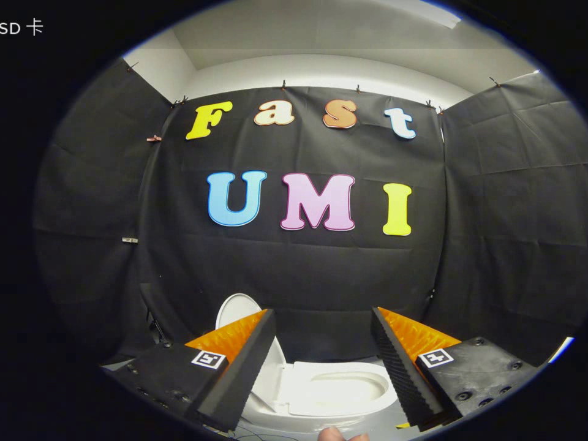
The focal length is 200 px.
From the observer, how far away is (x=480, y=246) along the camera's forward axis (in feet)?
2.306

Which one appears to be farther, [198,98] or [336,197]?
[198,98]

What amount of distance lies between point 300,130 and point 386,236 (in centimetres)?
82.4

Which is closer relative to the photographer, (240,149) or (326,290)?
(326,290)

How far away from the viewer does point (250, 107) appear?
106.3 cm

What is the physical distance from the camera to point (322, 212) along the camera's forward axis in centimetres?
98.1

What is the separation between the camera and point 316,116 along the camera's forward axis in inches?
40.86

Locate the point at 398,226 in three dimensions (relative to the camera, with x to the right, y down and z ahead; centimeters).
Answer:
(55.0, 3.6, 96.1)

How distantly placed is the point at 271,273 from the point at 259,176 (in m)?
0.564

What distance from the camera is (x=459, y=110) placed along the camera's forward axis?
0.801m

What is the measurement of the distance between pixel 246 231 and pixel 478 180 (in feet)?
4.286

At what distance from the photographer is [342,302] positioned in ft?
3.045

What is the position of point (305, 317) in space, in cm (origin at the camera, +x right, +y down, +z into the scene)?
(4.5, 57.5, 92.9)

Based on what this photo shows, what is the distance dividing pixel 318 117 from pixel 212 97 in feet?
2.662

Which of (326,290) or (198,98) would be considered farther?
(198,98)

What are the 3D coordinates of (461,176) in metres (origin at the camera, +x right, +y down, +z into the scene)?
(0.977, -0.326, 0.862)

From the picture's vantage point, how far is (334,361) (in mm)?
901

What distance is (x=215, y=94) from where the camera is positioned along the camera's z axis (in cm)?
109.5

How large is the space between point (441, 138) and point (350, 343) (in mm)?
1639

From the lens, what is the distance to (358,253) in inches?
37.45

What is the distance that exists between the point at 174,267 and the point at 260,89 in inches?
54.77
